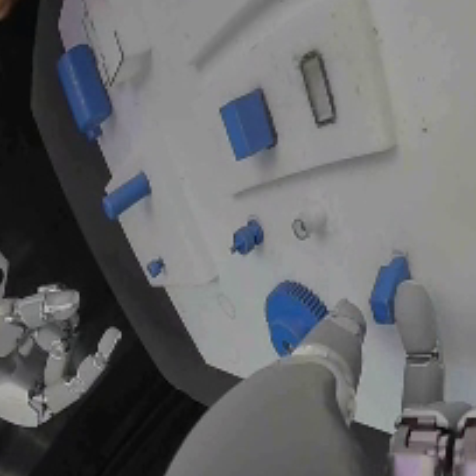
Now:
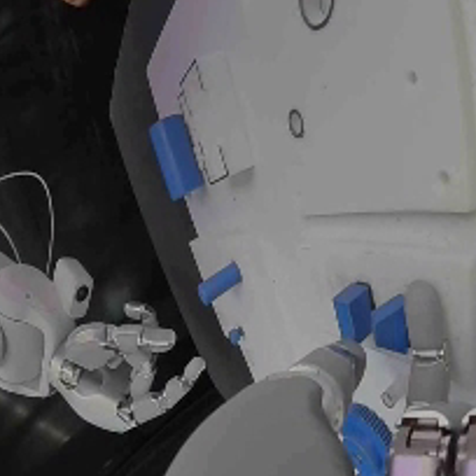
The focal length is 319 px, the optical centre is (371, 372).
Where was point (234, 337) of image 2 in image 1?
[154, 272]
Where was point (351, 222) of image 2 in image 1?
[240, 40]
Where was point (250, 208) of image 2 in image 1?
[152, 102]
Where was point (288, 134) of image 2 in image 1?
out of view
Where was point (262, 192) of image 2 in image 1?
[160, 74]
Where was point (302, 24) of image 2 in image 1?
out of view
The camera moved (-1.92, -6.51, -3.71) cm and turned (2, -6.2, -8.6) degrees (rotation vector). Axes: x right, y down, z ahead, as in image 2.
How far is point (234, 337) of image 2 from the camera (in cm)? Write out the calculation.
In image 1: (154, 272)
Lens distortion: too large to triangulate
Depth by eye ≈ 31.3 cm
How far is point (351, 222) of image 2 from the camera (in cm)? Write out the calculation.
In image 1: (240, 40)
Lens distortion: too large to triangulate
Depth by eye ≈ 15.7 cm
